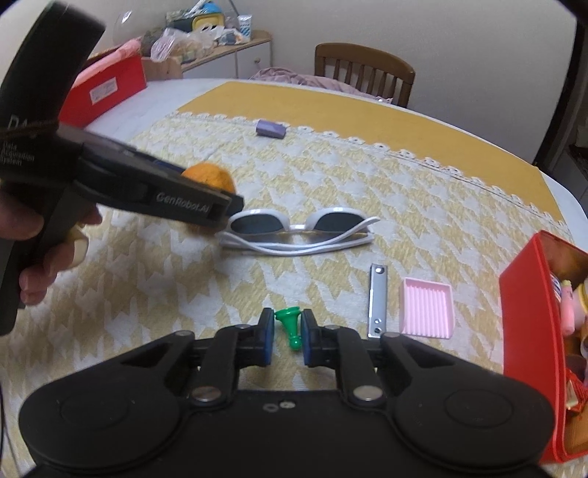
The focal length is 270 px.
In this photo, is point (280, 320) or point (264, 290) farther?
point (264, 290)

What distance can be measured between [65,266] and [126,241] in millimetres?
97

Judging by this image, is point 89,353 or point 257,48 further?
point 257,48

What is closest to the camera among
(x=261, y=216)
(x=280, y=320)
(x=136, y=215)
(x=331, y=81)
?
(x=280, y=320)

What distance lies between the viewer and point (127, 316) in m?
0.18

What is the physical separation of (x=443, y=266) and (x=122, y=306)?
269 mm

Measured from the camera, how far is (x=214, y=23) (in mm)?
752

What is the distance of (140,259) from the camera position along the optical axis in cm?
21.4

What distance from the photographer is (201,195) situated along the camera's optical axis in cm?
13.5

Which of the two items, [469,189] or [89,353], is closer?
[89,353]

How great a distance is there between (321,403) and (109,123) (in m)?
0.61

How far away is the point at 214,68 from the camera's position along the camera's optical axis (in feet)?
2.31

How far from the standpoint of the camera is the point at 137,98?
512mm

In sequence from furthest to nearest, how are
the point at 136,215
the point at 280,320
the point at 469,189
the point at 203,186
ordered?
the point at 469,189 > the point at 136,215 > the point at 280,320 > the point at 203,186

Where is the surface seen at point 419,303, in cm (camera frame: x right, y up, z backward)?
(9.9, -3.9, -18.6)

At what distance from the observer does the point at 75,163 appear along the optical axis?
0.09m

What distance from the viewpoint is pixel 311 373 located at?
0.524 feet

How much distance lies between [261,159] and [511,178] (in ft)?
1.24

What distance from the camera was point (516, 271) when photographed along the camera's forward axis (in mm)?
173

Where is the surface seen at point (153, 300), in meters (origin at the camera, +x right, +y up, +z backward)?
(-0.103, -0.038, -0.190)

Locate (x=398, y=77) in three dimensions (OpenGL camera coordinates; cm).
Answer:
(38.3, 60.0, -74.8)

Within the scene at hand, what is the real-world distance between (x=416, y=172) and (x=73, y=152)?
330 mm

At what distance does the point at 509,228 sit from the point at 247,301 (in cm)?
30.0
